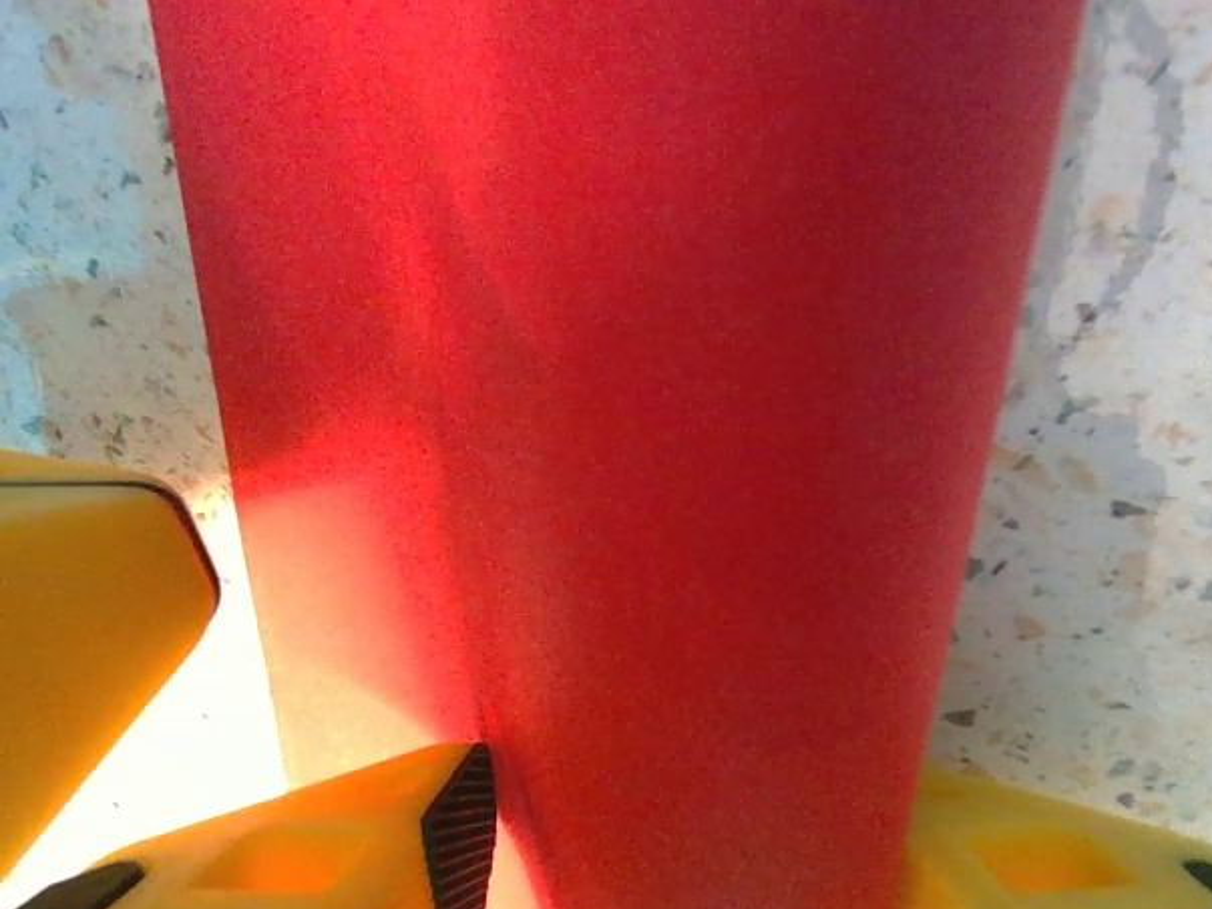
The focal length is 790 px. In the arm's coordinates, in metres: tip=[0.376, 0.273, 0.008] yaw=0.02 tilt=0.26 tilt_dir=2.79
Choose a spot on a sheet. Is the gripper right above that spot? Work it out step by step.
Sheet: pixel (664, 401)
Going straight down, the gripper lands at: (657, 781)
Offset right in the image: about 0.004 m
Offset up in the image: about 0.049 m
Image right, in the arm's axes = (cos(yaw), sin(yaw)) = (cos(0.02), sin(0.02)) = (1.000, 0.020)
Image up, in the arm's axes = (-sin(yaw), cos(yaw)) = (-0.020, 1.000)
Move = offset right * image right + offset up * image up = 0.004 * (1.000, 0.020) + 0.049 * (-0.020, 1.000) = (0.003, 0.049) m
Target = tip + move = (0.376, 0.273) + (0.003, 0.049) = (0.379, 0.322) m
Distance to move = sqrt(0.003^2 + 0.049^2) = 0.049 m
Lined up (within 0.02 m)? 0.049 >= 0.02, so no
